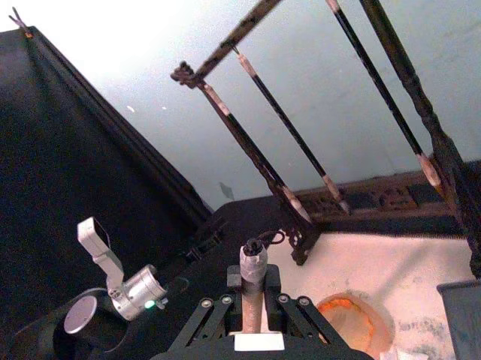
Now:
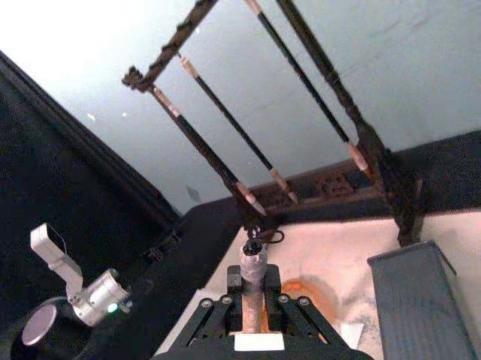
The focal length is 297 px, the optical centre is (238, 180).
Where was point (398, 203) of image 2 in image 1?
[474, 225]
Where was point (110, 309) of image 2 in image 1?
[147, 305]
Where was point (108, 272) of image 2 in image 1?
[147, 268]
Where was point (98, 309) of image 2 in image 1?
[136, 304]
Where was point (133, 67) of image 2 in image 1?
[184, 63]
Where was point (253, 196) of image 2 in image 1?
[298, 201]
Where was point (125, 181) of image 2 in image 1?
[161, 174]
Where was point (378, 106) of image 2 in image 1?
[444, 114]
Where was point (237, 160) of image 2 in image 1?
[277, 161]
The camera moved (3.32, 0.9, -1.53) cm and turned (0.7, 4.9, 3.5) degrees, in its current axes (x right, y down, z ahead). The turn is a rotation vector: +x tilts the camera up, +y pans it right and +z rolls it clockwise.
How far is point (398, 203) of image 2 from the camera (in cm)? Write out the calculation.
In image 1: (474, 225)
Lens distortion: small
Corrected for the turn = (474, 225) rotated by (-0.7, -4.9, -3.5) degrees = (438, 213)
Parallax in x = 438 - 398 = 40 px
Pixels from centre = 438 - 238 = 200 px
Depth = (focal length * move right - pixels from centre * move ahead) / parallax = (297 * 3.32 - 200 * (-1.53)) / 40 = (986.04 - (-306)) / 40 = 1292.04 / 40 = 32.3 cm
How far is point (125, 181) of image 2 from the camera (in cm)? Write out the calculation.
In image 1: (161, 174)
Lens distortion: small
Corrected for the turn = (161, 174) rotated by (-0.7, -4.9, -3.5) degrees = (133, 183)
Parallax in x = 133 - 125 = 8 px, too small to triangulate
Estimated depth ~ 108.4 cm
